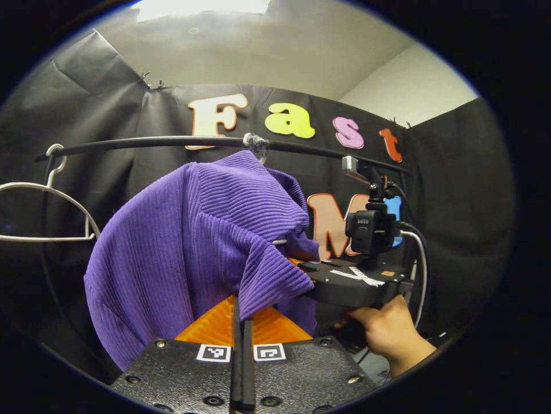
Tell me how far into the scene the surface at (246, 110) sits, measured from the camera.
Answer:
686 mm
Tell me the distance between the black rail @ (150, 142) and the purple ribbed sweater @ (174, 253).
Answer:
197 mm
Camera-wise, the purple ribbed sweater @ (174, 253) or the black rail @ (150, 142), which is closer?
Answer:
the purple ribbed sweater
